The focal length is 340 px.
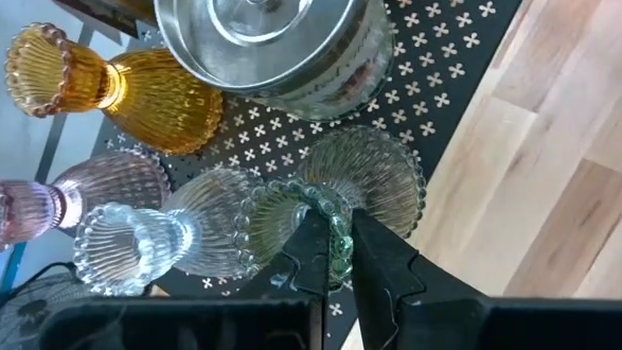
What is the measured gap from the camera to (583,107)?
27.2cm

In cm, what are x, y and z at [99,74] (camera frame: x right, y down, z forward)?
(-9.5, -4.5, 15.2)

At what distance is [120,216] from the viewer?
128 mm

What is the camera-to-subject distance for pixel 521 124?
286 millimetres

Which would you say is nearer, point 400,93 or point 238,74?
point 238,74

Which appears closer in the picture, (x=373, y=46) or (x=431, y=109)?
(x=373, y=46)

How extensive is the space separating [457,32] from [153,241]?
171 mm

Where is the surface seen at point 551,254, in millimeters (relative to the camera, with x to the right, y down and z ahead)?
(199, 65, 283)

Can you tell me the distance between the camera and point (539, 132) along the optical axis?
28.2 centimetres

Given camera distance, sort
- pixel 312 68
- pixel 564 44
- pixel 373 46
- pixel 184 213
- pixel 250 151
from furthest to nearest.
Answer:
pixel 564 44, pixel 250 151, pixel 184 213, pixel 373 46, pixel 312 68

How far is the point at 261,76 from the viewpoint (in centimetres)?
10.9

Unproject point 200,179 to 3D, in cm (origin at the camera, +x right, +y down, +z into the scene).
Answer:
(-6.3, 0.3, 19.5)

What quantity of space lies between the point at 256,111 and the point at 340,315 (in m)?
0.13

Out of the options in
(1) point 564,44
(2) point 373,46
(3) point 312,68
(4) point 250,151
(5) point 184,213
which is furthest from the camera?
(1) point 564,44

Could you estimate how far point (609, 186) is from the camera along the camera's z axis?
26.9 cm

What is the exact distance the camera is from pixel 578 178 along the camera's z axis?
0.28 meters

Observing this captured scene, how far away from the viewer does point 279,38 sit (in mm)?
106

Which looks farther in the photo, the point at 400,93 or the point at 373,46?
the point at 400,93

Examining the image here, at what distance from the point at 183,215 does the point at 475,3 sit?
0.18 meters

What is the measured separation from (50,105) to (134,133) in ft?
0.17

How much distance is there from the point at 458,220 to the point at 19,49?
0.31 m

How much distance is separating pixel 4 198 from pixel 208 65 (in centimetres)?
12.0

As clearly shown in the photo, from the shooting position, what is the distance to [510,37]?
28.6 cm
